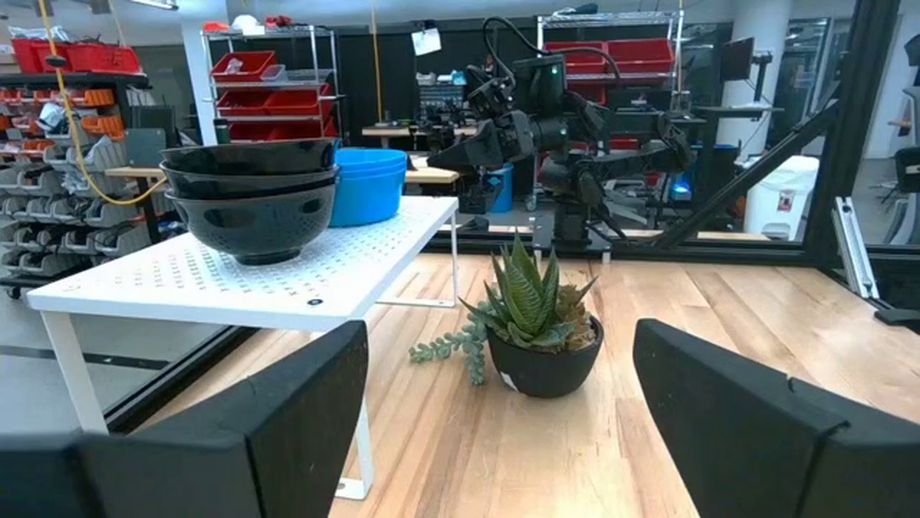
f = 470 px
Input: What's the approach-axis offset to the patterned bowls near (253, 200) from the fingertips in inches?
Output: Roughly 7.4 inches.
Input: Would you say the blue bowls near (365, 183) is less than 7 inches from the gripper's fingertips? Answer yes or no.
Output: no
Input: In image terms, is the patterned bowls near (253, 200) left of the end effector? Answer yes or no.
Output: yes
